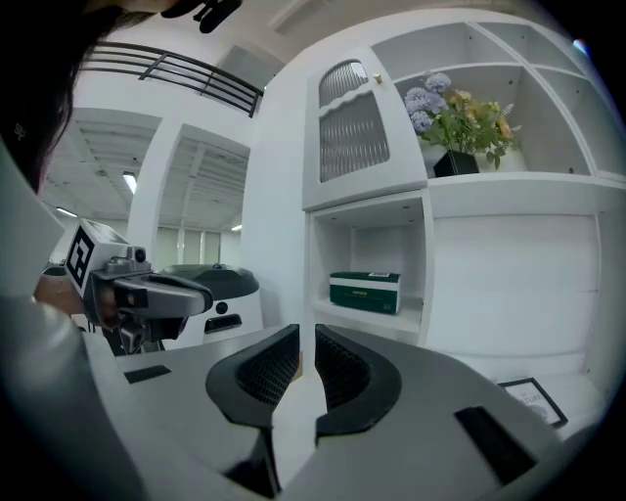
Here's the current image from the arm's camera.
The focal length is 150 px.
**Question:** Judging from the image, how far is the ribbed door at pixel (352, 128) from the point at (265, 124) (centimeters)?
**Answer:** The distance of the ribbed door at pixel (352, 128) from the point at (265, 124) is about 148.0cm.

**Question:** Judging from the image, how far is the point at (333, 157) from the point at (366, 177) (centimeters)?
**Answer:** The distance of the point at (333, 157) from the point at (366, 177) is about 12.6cm.

**Question:** Judging from the image, how far is the point at (292, 297) from the point at (248, 237) (centimeters)?
**Answer:** The distance of the point at (292, 297) from the point at (248, 237) is about 73.0cm.

**Question:** Judging from the image, how far is the point at (225, 300) from the point at (373, 271) (centimeters)?
**Answer:** The distance of the point at (225, 300) from the point at (373, 271) is about 61.2cm.

**Question:** Distance from camera: which is greater, the point at (225, 300) or the point at (366, 177)?
**Answer:** In terms of distance to the camera, between the point at (225, 300) and the point at (366, 177) the larger belongs to the point at (225, 300).

**Question:** How far is the ribbed door at pixel (352, 128) from me, looking through this camera (centimeters)?
**Answer:** From the lens, the ribbed door at pixel (352, 128) is about 30.5cm away.

